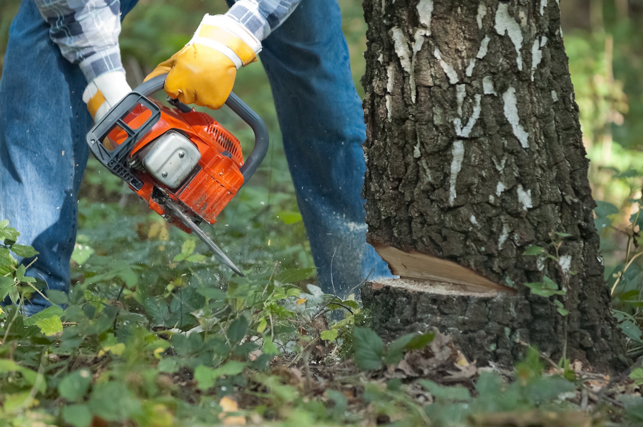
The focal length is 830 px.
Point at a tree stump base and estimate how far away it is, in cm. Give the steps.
Position in the image: (469, 318)
Opposite edges: (363, 297), (622, 361)
Apparent size = sqrt((622 - 363)^2 + (361 - 297)^2) = 267 px
Actual size: about 39.7 cm
Distance = focal length * actual size / apparent size = 830 * 39.7 / 267 = 123.4 cm
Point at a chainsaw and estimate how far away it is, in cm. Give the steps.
Position in the image: (177, 156)
Opposite edges: (106, 115), (237, 190)
Apparent size = sqrt((237 - 106)^2 + (190 - 115)^2) = 151 px
Actual size: about 27.8 cm
Distance = focal length * actual size / apparent size = 830 * 27.8 / 151 = 152.8 cm
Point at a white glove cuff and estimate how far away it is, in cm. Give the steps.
Position in the image: (231, 29)
Opposite edges: (198, 27), (260, 48)
Apparent size = sqrt((260 - 198)^2 + (48 - 27)^2) = 65 px
Actual size: about 11.4 cm
Distance = focal length * actual size / apparent size = 830 * 11.4 / 65 = 145.6 cm
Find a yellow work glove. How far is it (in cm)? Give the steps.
Position in the image: (208, 62)
Opposite edges: (172, 97), (244, 27)
Apparent size = sqrt((244 - 172)^2 + (97 - 27)^2) = 100 px
Actual size: about 17.3 cm
Distance = focal length * actual size / apparent size = 830 * 17.3 / 100 = 143.6 cm
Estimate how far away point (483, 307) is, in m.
1.232
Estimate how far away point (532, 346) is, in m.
1.219
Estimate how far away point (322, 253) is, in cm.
177.7
